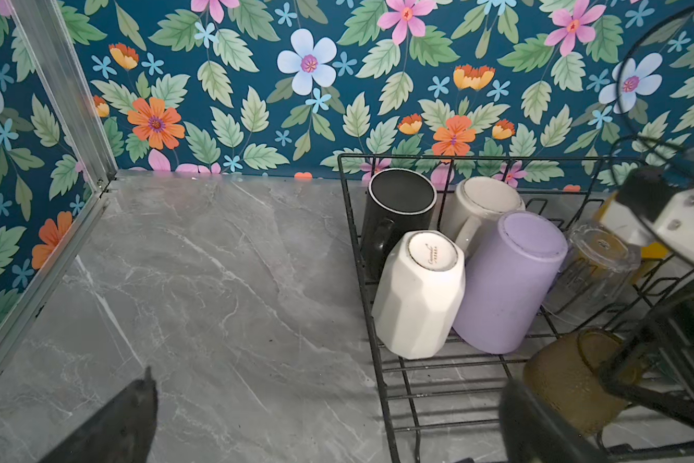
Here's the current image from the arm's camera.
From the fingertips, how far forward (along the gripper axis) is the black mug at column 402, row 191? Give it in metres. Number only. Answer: 0.306
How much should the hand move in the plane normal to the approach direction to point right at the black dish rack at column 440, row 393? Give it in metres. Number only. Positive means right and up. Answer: [+0.119, -0.242]
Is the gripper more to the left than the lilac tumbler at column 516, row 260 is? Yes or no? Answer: yes
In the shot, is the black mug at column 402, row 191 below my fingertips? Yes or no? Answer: no
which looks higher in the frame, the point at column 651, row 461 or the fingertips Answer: the fingertips
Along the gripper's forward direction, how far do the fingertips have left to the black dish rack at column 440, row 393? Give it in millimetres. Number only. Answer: 177
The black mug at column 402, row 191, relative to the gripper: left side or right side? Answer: right
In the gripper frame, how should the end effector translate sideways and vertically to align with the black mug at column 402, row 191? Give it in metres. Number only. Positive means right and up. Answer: [+0.090, -0.086]
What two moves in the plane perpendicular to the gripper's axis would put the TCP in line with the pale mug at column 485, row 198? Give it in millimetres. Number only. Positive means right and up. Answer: [+197, -101]
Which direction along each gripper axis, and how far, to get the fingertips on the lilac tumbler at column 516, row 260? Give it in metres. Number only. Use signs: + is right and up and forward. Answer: [+0.169, -0.094, +0.189]
